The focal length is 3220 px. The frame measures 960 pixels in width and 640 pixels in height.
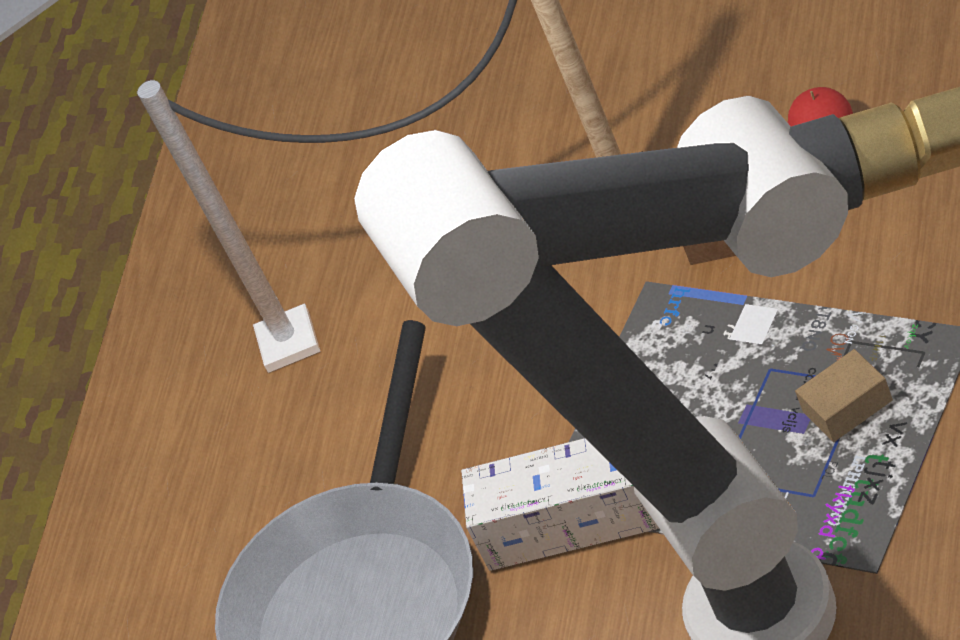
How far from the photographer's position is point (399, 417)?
2934mm

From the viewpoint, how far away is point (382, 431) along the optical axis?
2.931m

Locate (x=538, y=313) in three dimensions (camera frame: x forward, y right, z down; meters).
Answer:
(2.339, 0.042, -0.005)

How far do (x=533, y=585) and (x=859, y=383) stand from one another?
1.103ft

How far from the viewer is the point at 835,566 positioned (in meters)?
2.748

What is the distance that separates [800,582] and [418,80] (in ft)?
2.689

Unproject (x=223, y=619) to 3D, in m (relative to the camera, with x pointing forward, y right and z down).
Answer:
(2.864, -0.228, 0.266)

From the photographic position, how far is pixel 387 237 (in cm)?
227.4

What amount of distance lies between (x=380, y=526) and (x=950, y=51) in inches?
28.39

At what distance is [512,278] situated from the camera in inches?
89.83

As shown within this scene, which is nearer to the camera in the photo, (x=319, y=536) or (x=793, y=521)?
(x=793, y=521)

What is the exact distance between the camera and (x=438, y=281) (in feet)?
7.389

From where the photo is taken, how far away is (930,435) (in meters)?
2.802

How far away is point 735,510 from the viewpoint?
254.6 centimetres

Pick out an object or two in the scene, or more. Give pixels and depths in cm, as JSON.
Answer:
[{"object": "box", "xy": [549, 504], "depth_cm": 279.4}]

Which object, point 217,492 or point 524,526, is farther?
point 217,492

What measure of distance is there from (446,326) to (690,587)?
0.447m

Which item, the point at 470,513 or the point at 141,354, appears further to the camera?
the point at 141,354
